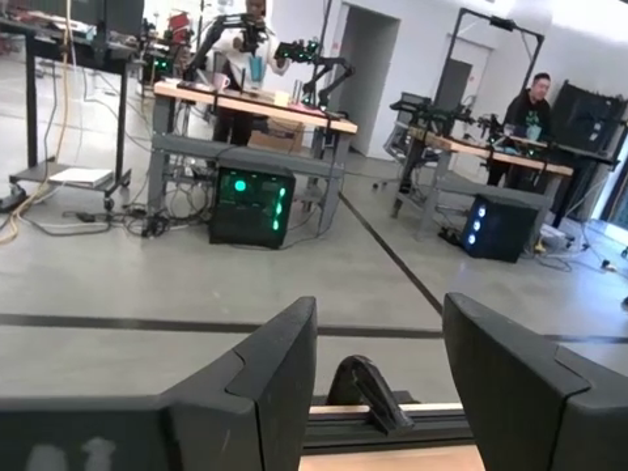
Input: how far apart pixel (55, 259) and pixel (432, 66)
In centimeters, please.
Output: approx 449.5cm
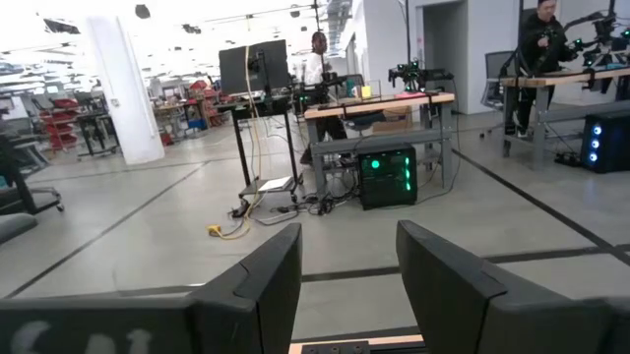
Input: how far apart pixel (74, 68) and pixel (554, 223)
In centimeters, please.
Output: approx 635.0cm
